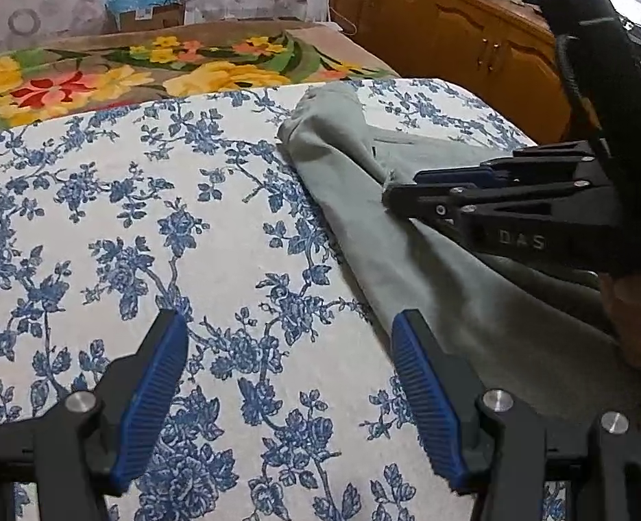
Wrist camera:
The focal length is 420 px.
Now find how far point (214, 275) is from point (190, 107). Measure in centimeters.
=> About 19.0 cm.
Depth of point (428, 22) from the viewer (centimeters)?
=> Depth: 148.9 cm.
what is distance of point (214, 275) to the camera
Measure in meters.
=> 0.228 m from the camera.
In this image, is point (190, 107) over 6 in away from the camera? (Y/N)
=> Y
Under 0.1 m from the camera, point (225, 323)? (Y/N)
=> N
